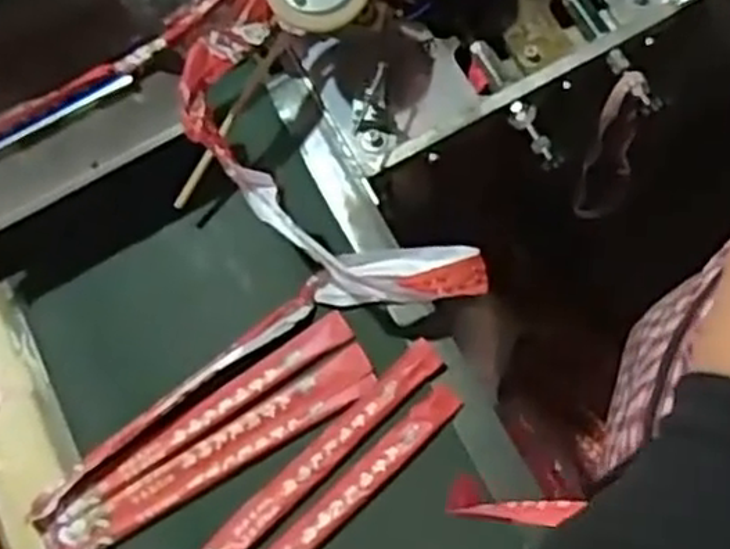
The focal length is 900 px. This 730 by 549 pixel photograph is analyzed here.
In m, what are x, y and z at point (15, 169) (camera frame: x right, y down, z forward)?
(-0.303, -0.093, 0.822)

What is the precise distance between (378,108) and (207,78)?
0.157m

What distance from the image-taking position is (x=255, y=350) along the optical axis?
82.4 centimetres

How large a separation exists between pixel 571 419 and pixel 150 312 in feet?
2.262

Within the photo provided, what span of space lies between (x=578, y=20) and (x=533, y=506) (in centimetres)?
54.4

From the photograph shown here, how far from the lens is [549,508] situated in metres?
0.477

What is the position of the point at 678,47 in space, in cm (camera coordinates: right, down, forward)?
(40.8, -29.5, 112.6)

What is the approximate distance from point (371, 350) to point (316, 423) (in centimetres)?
7.9

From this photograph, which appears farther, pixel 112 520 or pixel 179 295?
pixel 179 295

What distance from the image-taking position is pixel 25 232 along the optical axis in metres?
0.848

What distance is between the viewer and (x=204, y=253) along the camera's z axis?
88.4 centimetres

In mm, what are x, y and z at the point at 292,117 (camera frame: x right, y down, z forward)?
(-71, -157, 904)

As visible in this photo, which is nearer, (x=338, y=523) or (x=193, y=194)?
(x=338, y=523)

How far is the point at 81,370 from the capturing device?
86.1 centimetres

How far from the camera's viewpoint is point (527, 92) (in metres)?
0.834

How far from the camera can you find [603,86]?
85.2cm

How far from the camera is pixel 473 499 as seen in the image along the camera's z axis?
0.547m

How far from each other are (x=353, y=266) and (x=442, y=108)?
0.589 feet

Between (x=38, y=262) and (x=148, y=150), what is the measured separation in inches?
5.78

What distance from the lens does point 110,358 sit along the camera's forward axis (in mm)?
871
